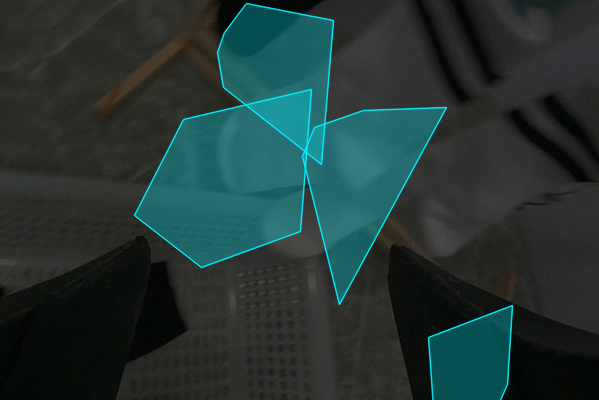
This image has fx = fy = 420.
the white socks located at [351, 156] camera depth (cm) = 27
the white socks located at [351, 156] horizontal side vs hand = right
